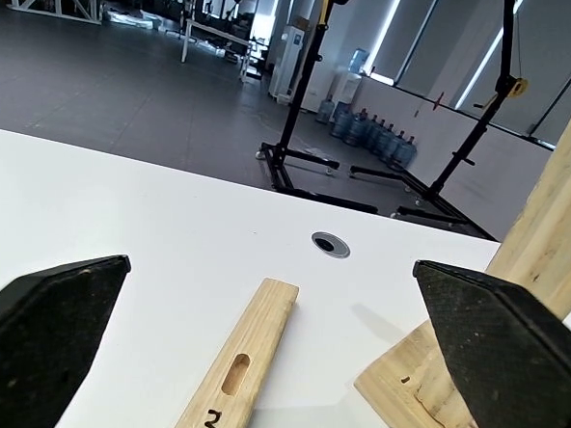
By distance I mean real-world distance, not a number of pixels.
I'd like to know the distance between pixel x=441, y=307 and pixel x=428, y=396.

About 177 millimetres apart.

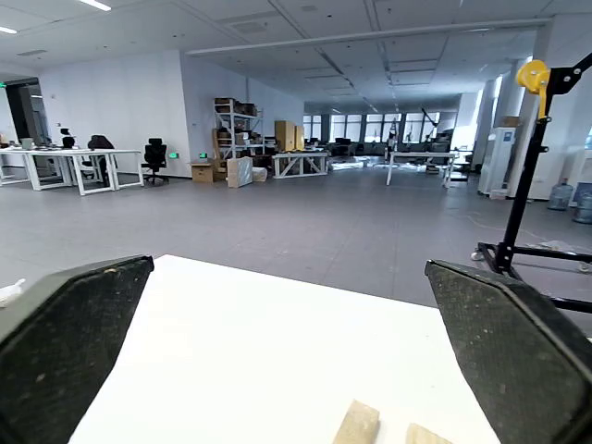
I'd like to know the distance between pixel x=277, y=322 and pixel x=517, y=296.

About 343 millimetres apart.

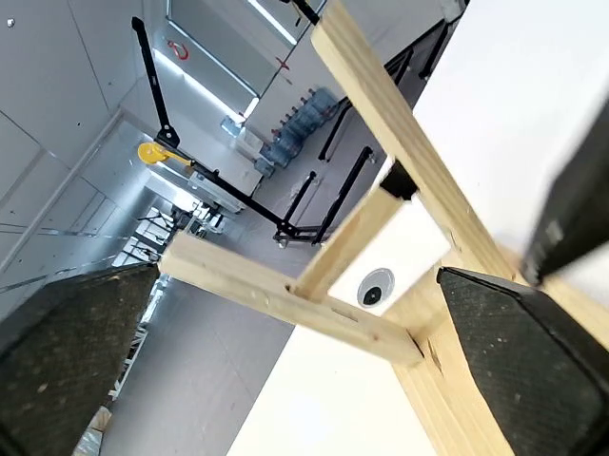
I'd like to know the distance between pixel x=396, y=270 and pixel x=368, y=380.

About 133 millimetres apart.

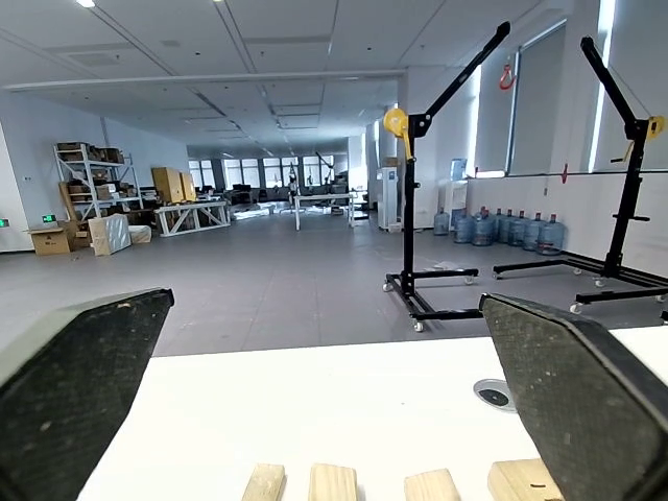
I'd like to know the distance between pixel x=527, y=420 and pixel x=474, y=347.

About 426 millimetres apart.

